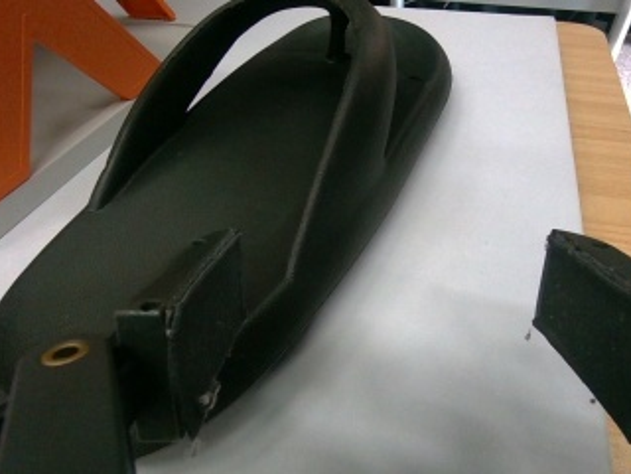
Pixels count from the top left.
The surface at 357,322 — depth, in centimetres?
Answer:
15 cm
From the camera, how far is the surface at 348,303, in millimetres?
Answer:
151 mm
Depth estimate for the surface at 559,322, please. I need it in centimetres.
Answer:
9 cm
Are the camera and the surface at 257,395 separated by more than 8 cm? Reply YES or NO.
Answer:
YES
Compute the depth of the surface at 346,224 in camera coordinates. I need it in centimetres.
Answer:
14 cm
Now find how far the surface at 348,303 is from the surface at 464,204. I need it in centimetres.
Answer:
7 cm
